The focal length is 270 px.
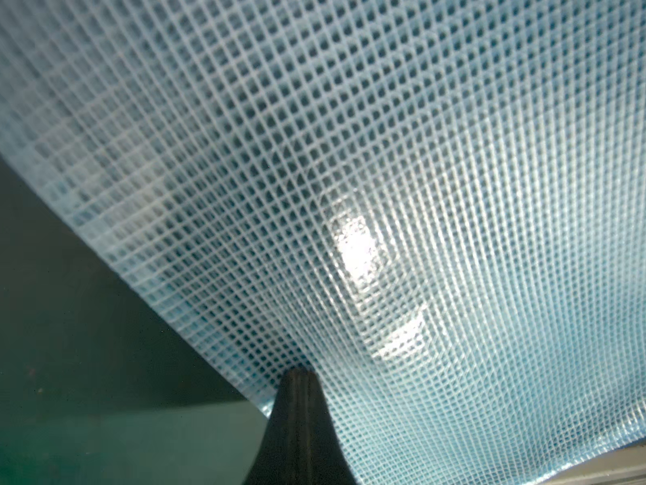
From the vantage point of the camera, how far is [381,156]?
67mm

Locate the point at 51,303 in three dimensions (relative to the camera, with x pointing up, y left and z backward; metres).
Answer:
(-0.014, 0.067, -0.063)

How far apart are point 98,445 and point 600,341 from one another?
0.615 feet

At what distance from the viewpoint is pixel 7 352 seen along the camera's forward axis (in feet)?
0.215

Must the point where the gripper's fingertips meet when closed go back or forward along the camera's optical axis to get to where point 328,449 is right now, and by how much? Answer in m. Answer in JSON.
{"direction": "back", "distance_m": 0.032}

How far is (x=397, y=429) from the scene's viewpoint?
11.4 cm

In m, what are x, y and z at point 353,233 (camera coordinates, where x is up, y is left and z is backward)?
(0.002, -0.008, -0.075)

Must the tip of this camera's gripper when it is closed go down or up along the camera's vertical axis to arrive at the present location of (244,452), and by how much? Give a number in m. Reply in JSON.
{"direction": "down", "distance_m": 0.026}

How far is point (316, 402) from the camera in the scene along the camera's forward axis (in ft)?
0.256

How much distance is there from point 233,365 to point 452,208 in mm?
78

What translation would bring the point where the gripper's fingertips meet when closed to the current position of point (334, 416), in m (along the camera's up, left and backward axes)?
(-0.012, -0.010, -0.008)

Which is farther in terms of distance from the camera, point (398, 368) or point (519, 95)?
point (398, 368)

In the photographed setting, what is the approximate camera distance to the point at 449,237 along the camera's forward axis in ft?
0.264

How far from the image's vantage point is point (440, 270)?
0.281 ft

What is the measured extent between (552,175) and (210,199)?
0.090 m

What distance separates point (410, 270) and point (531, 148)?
0.042 meters

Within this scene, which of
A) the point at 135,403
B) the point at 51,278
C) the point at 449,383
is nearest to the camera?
the point at 51,278

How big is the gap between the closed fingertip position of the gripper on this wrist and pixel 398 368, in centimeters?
3.4

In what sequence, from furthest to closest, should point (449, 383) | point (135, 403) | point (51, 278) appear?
point (449, 383), point (135, 403), point (51, 278)

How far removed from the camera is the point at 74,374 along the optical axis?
7.3cm

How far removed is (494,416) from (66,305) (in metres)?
0.157

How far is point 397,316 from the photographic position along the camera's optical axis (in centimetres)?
9.0

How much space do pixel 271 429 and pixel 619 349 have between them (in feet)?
0.468

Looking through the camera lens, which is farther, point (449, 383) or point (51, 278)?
point (449, 383)

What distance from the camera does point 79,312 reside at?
0.065 m

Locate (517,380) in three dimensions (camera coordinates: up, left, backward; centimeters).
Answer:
(-5.1, -7.7, -11.3)
